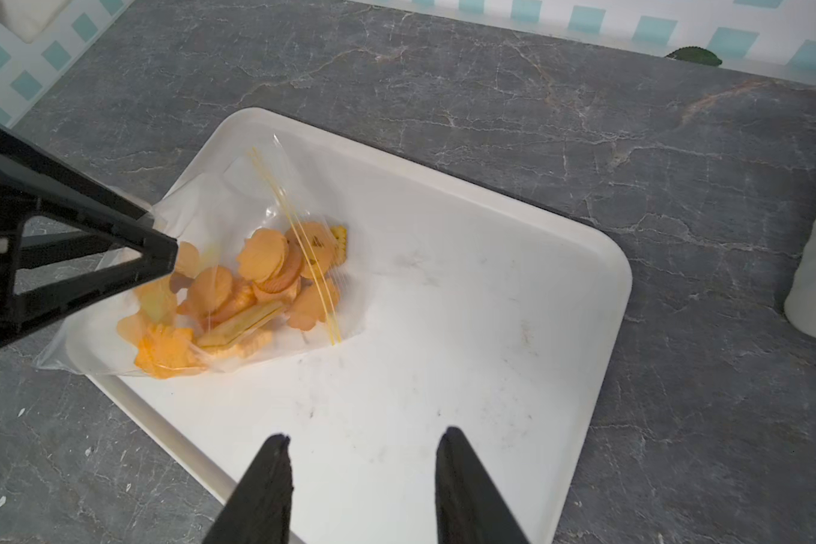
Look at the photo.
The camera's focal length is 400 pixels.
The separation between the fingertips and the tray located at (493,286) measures 22.7 centimeters.
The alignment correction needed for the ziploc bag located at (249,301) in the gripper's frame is 8.3 centimeters left and 8.7 centimeters down.
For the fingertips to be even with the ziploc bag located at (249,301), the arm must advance 18.7 centimeters.
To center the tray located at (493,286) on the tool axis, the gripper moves 9.8 centimeters right and 7.6 centimeters down.
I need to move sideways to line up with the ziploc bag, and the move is 8.3 centimeters left.
